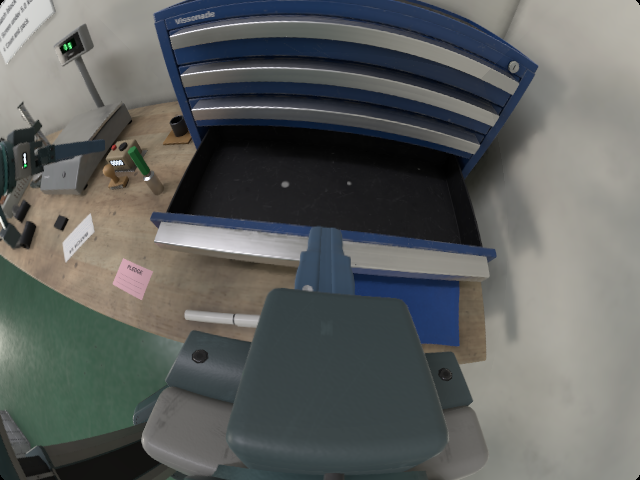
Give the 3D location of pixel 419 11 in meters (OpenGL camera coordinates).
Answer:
(0.127, 0.292, -0.187)

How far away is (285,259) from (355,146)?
0.32 metres

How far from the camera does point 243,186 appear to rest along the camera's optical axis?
0.43m

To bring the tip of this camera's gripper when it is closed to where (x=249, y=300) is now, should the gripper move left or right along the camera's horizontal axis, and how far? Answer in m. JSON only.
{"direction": "left", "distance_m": 0.119}

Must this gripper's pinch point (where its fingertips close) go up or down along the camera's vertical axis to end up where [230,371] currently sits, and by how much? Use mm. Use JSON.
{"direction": "down", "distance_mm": 34}

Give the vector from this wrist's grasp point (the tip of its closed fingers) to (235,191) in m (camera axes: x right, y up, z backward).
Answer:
(-0.161, 0.089, -0.253)

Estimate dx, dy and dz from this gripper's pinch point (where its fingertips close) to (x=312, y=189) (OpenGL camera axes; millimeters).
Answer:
(-17, 92, -265)

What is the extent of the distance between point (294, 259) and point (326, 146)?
30.3cm

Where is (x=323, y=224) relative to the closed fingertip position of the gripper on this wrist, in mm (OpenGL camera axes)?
(2, 25, -233)

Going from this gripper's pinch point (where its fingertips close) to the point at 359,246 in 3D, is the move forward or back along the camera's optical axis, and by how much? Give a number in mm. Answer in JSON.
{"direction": "forward", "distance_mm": 138}

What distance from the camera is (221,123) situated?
38.9 centimetres

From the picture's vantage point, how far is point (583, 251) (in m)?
0.23

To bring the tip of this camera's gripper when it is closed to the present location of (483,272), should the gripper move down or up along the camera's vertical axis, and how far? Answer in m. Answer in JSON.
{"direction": "down", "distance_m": 0.050}

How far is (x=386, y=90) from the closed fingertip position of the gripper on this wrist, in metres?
0.25

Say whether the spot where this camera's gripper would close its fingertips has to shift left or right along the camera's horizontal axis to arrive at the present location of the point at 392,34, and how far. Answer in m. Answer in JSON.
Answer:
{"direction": "right", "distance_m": 0.084}

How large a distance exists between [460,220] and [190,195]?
520 mm

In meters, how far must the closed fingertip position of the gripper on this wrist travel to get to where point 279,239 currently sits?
0.14

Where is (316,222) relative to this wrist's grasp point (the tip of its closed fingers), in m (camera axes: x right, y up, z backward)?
(-0.009, 0.028, -0.234)

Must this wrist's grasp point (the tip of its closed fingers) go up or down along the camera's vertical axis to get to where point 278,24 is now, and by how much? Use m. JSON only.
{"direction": "up", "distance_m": 0.261}

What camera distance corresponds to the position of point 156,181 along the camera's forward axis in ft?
1.39
